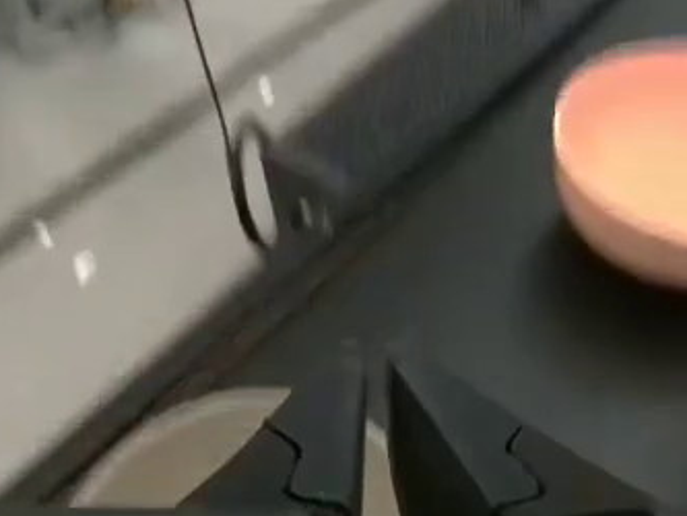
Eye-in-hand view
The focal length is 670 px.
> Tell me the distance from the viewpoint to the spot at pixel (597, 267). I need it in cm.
about 38.6 centimeters
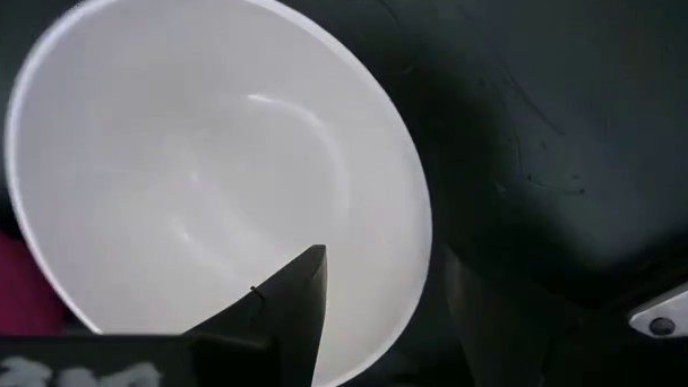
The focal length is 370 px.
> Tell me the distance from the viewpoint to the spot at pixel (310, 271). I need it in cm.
about 8.5 centimeters
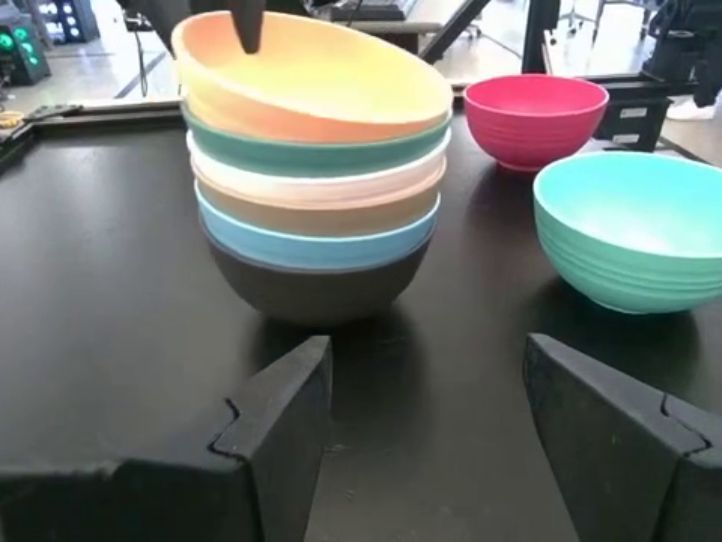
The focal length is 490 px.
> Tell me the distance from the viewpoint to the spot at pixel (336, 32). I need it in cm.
about 28.8 centimeters
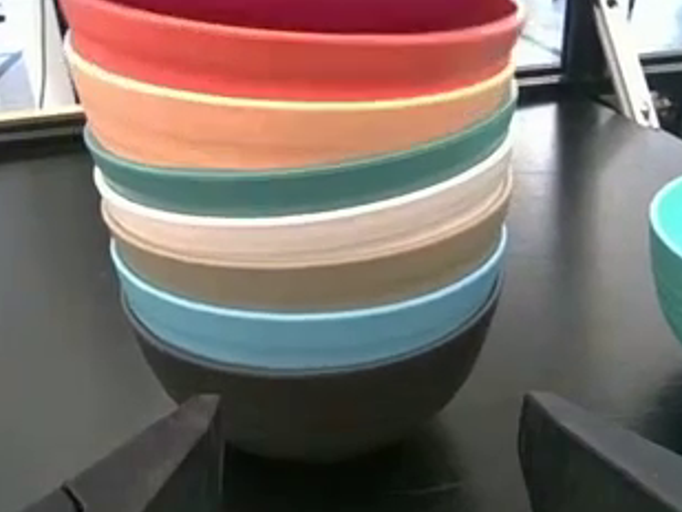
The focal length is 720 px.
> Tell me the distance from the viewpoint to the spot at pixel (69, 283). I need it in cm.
about 43.2 centimeters
